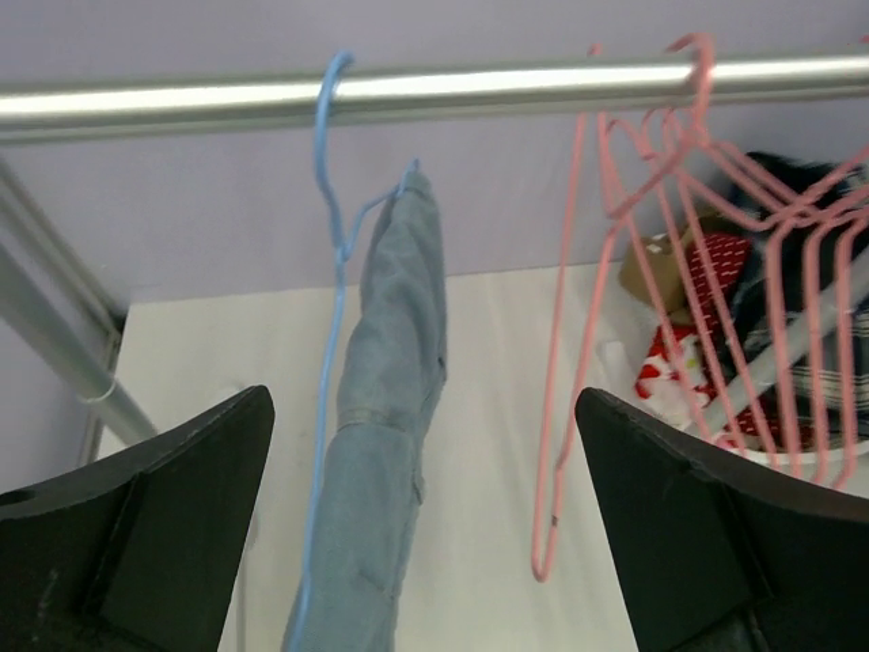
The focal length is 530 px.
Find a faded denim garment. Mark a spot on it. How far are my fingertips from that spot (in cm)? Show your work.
Where the fingertips would meet: pixel (429, 399), depth ≈ 14.9 cm
Faded denim garment: pixel (394, 376), depth ≈ 35.0 cm
Forward = object depth − fingertip depth = 35.0 − 14.9 = 20.1 cm
Right of the fingertips ≈ -2.6 cm
Down from the fingertips ≈ 1.1 cm
Straight-line distance = √(forward² + right² + down²) = √(20.1² + (-2.6)² + 1.1²) = 20.3 cm
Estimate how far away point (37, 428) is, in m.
0.598
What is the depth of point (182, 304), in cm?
77.9
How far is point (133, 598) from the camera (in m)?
0.080
